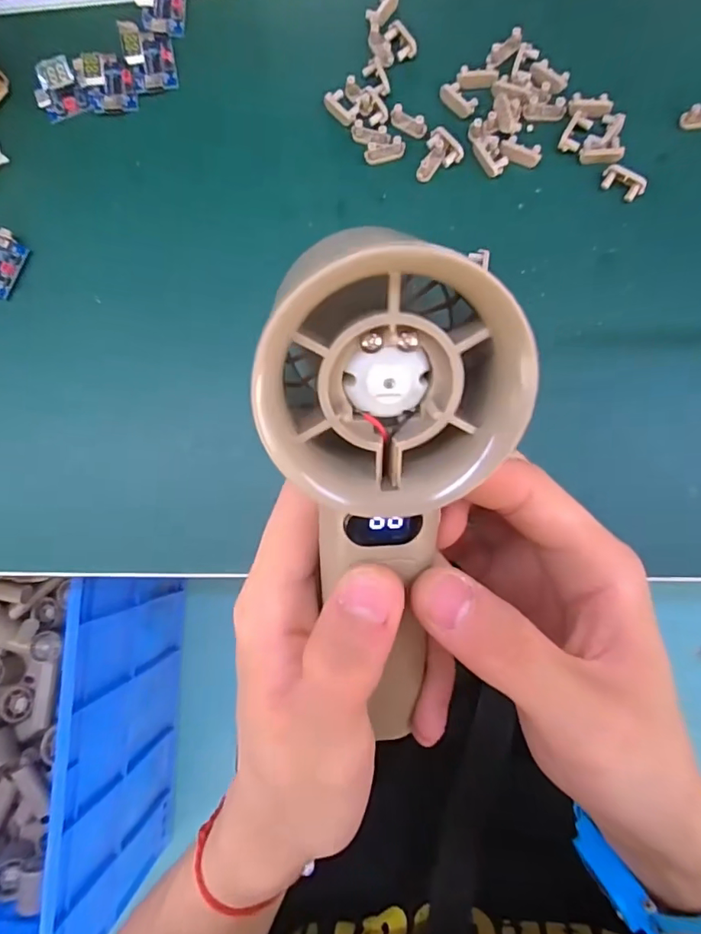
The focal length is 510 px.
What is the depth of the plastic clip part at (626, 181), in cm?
23.5
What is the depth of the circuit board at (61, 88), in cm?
26.2
